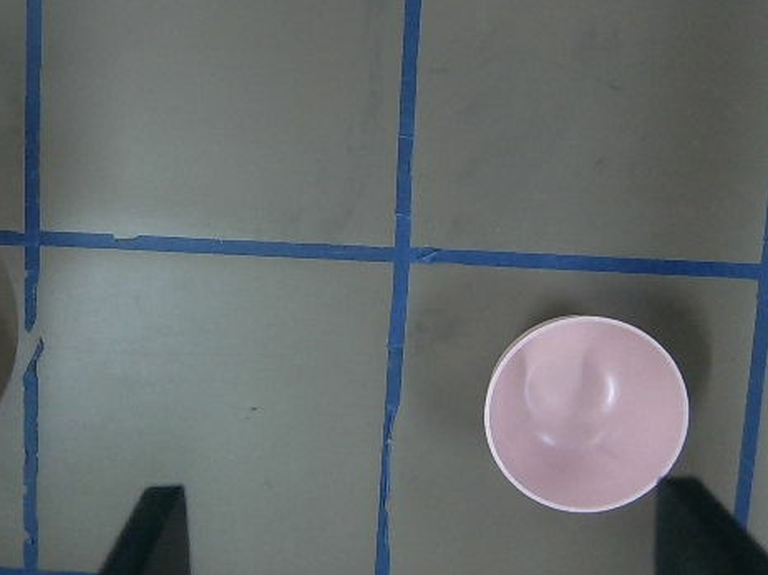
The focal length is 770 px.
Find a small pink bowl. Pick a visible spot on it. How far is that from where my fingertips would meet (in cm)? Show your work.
Where the fingertips would meet: at (417, 499), depth ≈ 16.0 cm
Small pink bowl: at (586, 401), depth ≈ 50.8 cm
Ahead = object depth - fingertip depth = 50.8 - 16.0 = 34.8 cm
Right of the fingertips ≈ 13.8 cm
Down from the fingertips ≈ 6.1 cm
Distance = √(ahead² + right² + down²) = √(34.8² + 13.8² + 6.1²) = 37.9 cm
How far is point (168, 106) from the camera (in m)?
0.496
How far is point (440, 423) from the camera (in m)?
0.516
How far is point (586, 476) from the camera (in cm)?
49.0
